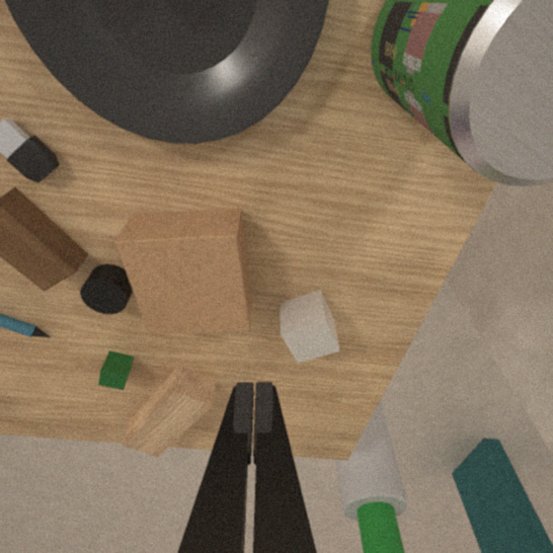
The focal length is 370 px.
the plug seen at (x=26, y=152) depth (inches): 9
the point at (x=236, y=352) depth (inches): 14
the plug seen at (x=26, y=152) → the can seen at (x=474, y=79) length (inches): 9
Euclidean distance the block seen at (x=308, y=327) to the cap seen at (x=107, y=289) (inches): 6
